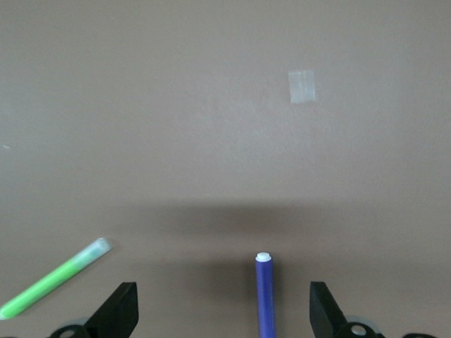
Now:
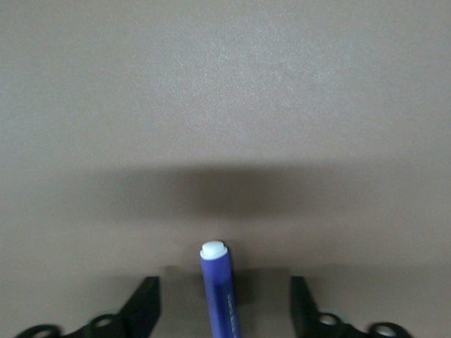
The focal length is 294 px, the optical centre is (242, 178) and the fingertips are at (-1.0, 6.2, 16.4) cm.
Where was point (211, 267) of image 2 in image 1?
[262, 266]
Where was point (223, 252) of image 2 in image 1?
[269, 258]
